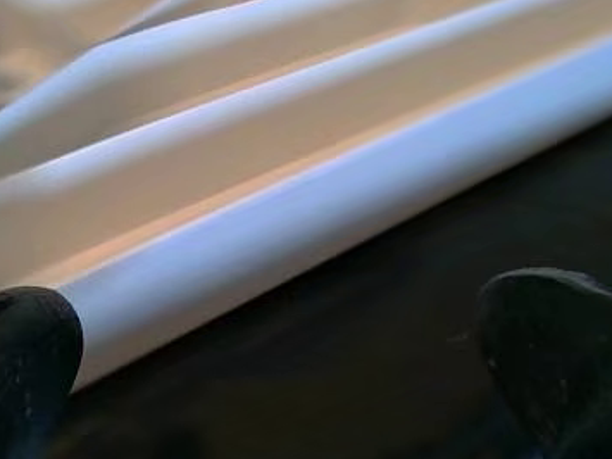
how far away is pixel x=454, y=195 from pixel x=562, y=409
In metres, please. They're about 0.125 m apart.
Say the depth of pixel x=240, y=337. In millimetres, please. Its depth is about 164 mm.
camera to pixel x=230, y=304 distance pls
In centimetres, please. It's 16.6 cm away.
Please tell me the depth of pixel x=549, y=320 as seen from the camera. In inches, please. 3.5 in, roughly.
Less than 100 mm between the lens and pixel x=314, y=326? nope
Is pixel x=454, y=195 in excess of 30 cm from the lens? nope
